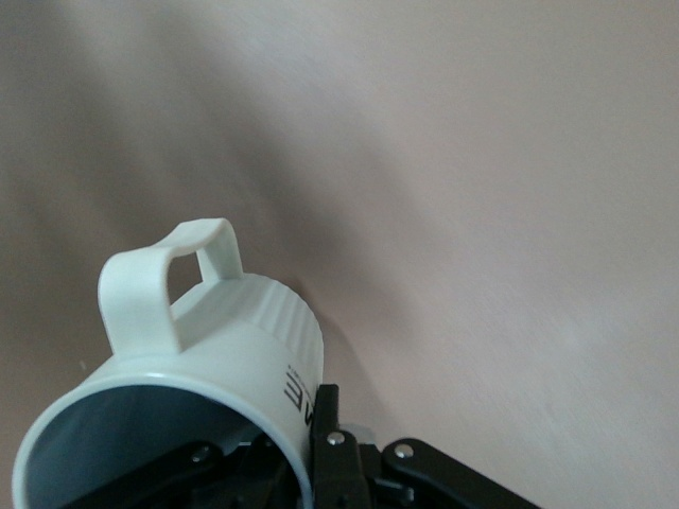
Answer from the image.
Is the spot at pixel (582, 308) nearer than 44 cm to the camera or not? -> yes
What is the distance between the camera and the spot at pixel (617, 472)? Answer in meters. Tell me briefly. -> In this image, the depth of the spot at pixel (617, 472) is roughly 0.216 m.
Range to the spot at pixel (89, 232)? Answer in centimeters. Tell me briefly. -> The spot at pixel (89, 232) appears at a camera distance of 25.6 cm.
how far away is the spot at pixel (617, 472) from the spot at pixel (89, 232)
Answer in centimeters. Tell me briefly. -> The spot at pixel (89, 232) and the spot at pixel (617, 472) are 33.4 cm apart.
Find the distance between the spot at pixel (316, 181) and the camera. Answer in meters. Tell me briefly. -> The distance from the camera to the spot at pixel (316, 181) is 0.233 m.
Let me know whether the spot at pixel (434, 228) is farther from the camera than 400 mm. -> no
